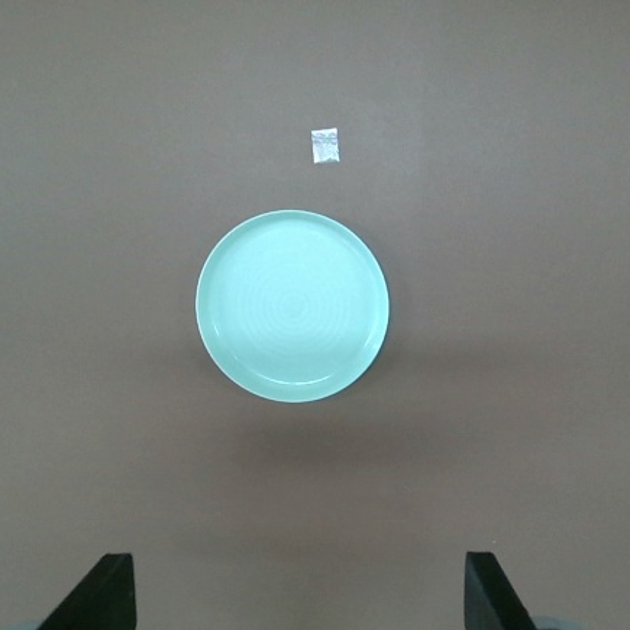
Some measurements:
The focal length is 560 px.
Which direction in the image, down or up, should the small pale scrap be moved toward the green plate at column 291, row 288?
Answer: down
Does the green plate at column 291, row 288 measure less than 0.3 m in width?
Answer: yep
